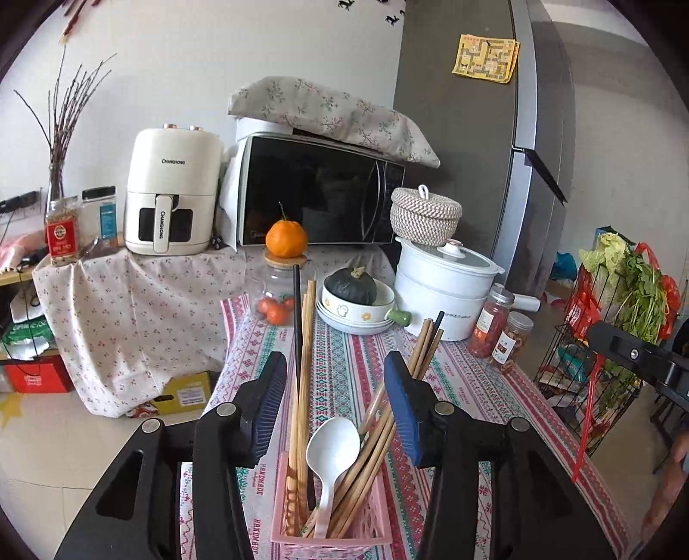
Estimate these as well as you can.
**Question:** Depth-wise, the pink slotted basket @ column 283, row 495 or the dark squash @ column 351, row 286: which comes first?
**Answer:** The pink slotted basket, I think.

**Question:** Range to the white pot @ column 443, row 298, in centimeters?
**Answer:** Estimated at 49 cm.

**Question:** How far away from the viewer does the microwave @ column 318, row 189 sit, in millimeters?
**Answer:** It's about 602 mm away.

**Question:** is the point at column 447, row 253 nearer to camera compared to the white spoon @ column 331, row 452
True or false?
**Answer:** False.

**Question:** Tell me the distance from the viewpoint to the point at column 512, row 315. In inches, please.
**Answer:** Approximately 17 in.

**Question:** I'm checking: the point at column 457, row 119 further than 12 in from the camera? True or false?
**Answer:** True.

